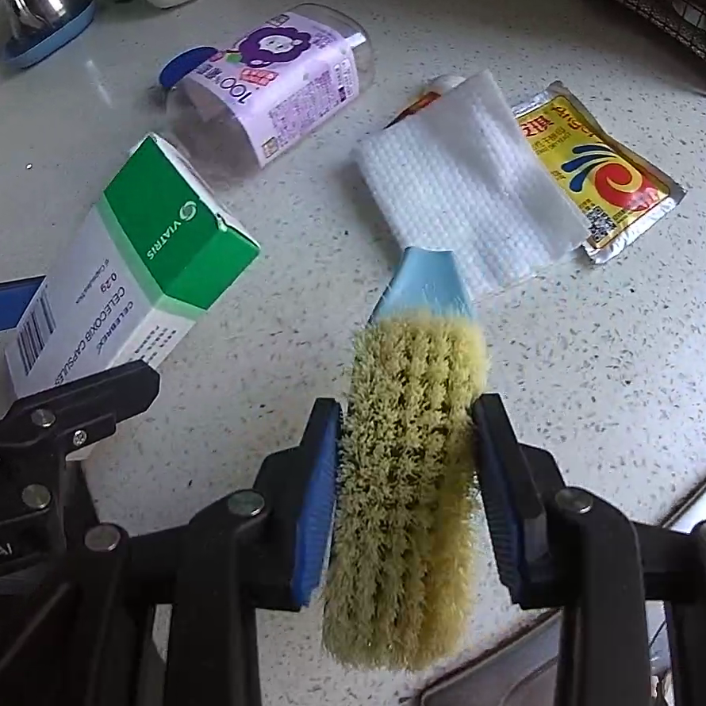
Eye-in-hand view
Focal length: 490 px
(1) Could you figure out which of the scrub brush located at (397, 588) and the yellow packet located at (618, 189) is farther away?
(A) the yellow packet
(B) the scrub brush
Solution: (A) the yellow packet
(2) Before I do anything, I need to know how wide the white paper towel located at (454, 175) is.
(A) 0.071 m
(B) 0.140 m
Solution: (A) 0.071 m
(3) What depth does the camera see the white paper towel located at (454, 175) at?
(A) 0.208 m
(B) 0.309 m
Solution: (A) 0.208 m
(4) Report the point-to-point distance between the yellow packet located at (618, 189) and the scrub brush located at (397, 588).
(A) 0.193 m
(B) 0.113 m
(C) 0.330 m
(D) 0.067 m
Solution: (A) 0.193 m
